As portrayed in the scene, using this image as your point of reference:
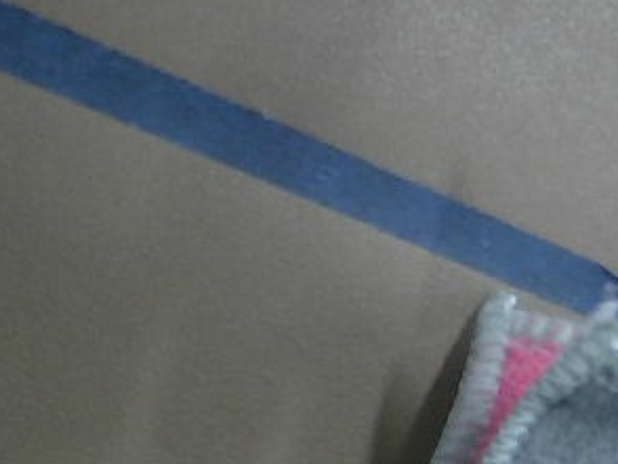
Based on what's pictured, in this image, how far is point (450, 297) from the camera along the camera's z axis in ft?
0.580

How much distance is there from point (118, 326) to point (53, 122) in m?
0.034

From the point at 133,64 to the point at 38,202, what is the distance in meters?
0.027

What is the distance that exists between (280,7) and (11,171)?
5.2 cm

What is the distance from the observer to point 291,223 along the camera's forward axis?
0.550 feet

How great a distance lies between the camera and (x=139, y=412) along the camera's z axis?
159 millimetres

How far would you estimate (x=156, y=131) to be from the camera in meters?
0.161

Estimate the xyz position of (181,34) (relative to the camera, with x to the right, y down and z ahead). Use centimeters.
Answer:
(-2.1, -3.2, 16.3)

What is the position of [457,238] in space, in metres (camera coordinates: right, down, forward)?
(0.027, 0.001, 0.177)

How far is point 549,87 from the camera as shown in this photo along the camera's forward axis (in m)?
0.183

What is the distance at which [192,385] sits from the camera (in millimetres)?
162

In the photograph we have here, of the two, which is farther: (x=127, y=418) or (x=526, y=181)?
(x=526, y=181)

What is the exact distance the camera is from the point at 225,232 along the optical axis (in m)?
0.164

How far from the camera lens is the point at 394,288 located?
173 mm

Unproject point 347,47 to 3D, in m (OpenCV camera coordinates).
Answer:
(0.007, -0.031, 0.171)

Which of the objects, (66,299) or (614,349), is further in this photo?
(614,349)

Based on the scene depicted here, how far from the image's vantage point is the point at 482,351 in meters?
0.174

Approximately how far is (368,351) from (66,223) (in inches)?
2.22

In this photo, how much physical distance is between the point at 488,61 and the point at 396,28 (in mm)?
19

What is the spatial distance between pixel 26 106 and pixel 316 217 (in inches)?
1.99
